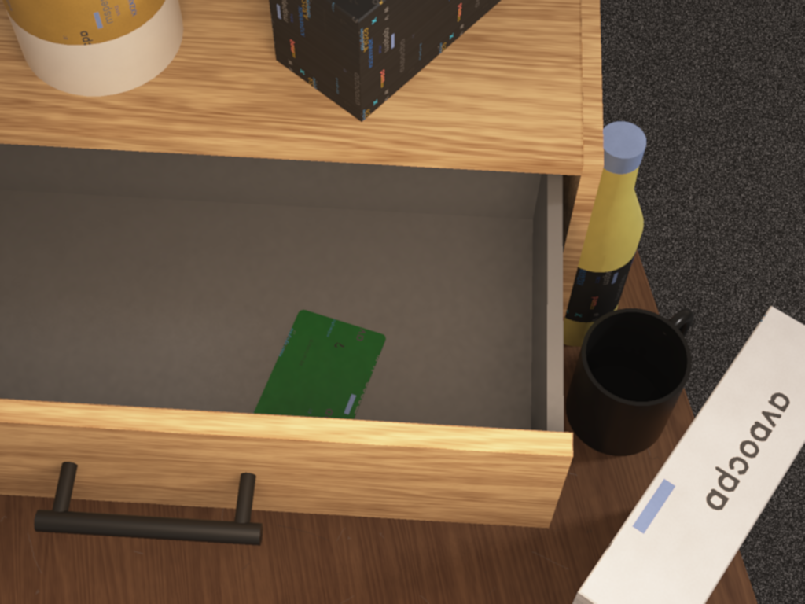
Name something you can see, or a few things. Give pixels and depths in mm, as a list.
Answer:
- card [321, 369]: 695 mm

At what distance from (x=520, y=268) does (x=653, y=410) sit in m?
0.194

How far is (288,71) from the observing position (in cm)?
66.1

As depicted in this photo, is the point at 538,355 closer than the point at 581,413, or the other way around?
the point at 538,355

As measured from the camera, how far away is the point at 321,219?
0.746m

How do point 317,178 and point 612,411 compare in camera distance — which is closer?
point 317,178

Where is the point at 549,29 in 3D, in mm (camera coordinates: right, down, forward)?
(82, -151, 677)

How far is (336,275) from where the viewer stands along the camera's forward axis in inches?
28.61

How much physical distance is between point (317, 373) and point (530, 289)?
0.446 ft

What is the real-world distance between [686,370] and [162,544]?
0.399m

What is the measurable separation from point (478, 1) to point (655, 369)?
0.382m

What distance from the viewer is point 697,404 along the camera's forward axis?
1681 millimetres

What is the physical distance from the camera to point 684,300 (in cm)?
176.2

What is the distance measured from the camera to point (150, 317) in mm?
711

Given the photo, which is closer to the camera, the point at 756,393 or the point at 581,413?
the point at 756,393

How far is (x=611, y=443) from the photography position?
2.997 feet

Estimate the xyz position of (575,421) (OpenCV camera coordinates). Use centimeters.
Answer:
(13.1, 9.0, 92.7)

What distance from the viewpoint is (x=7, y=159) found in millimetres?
726
